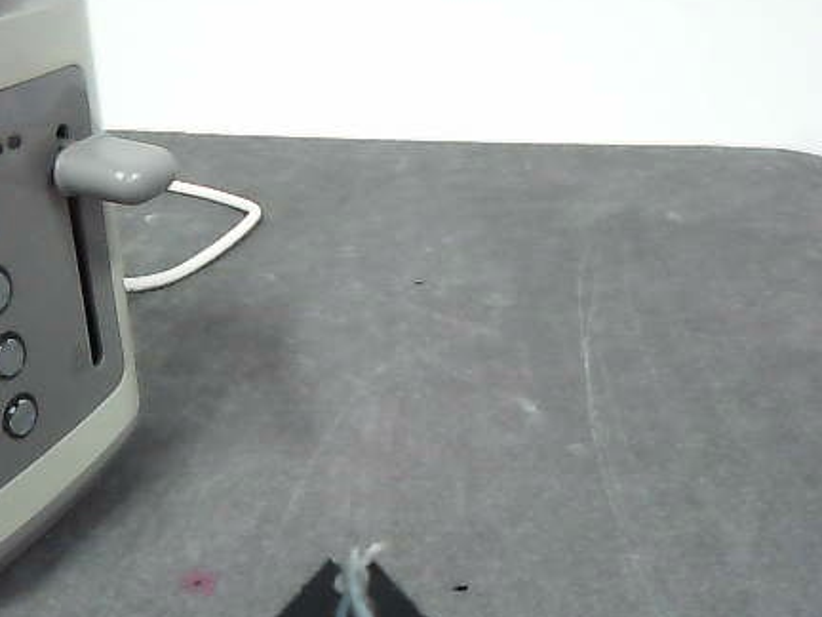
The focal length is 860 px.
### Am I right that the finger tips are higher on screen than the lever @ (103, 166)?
No.

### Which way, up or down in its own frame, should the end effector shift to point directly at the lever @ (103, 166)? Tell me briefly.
It's up in the gripper's frame.

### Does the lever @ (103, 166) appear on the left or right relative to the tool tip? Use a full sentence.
In this image, the lever @ (103, 166) sits on the gripper's left.

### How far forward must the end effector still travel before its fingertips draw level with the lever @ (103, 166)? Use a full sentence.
The gripper's remaining advance to be level with the lever @ (103, 166) is 135 mm.

